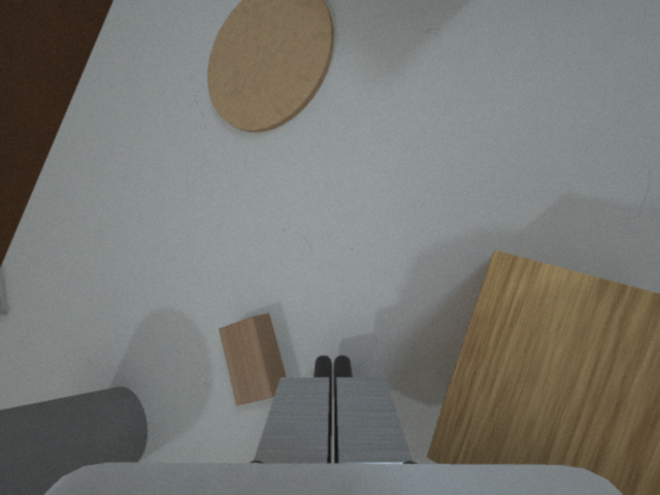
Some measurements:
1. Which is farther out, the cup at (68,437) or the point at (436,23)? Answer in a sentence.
Of the cup at (68,437) and the point at (436,23), the more distant from the viewpoint is the cup at (68,437).
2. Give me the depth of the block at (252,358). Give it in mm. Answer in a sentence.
The z-distance from the camera to the block at (252,358) is 163 mm.
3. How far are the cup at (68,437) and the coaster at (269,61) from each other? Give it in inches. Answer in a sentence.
From the cup at (68,437) to the coaster at (269,61) it is 9.2 in.
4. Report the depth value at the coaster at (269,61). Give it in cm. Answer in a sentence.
Seen from the camera, the coaster at (269,61) lies at a depth of 18.5 cm.
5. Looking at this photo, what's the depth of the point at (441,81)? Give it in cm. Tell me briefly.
The point at (441,81) is at a depth of 14.7 cm.
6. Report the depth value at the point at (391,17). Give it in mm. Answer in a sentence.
The distance from the camera to the point at (391,17) is 160 mm.
